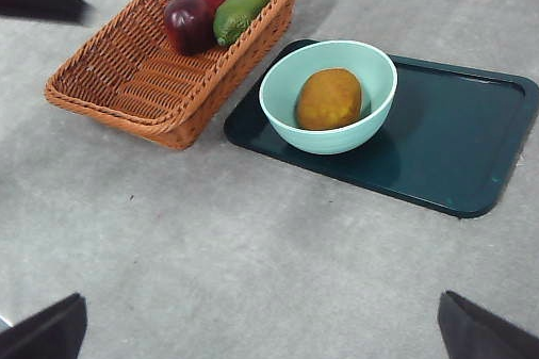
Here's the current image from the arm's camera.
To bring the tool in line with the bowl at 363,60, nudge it right.
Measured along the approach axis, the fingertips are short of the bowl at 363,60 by 35.0 centimeters.
